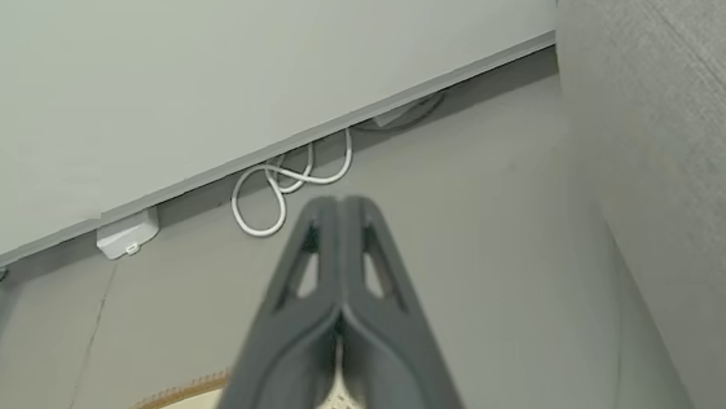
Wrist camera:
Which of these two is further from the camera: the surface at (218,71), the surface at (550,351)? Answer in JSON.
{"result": "surface at (218,71)"}
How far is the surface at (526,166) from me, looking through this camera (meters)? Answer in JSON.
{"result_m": 0.770}
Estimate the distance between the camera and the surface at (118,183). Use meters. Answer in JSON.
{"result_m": 0.884}
